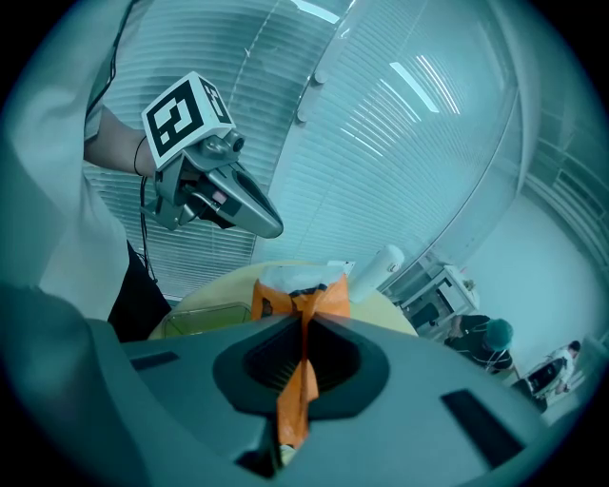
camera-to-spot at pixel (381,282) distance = 35 centimetres
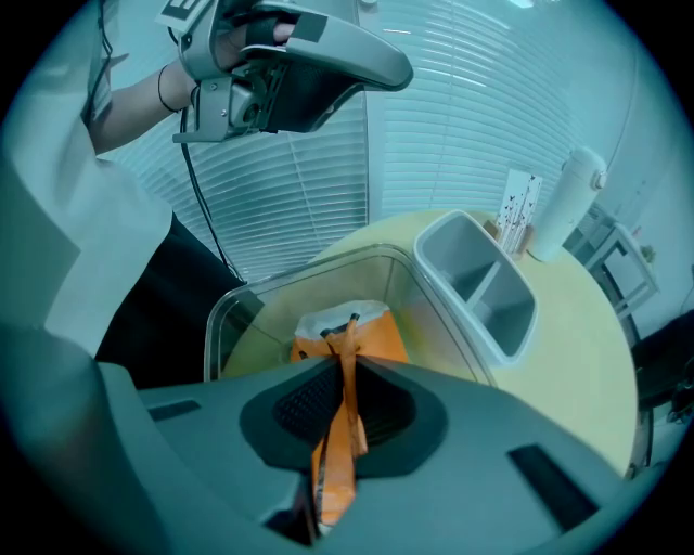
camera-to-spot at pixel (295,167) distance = 31 centimetres
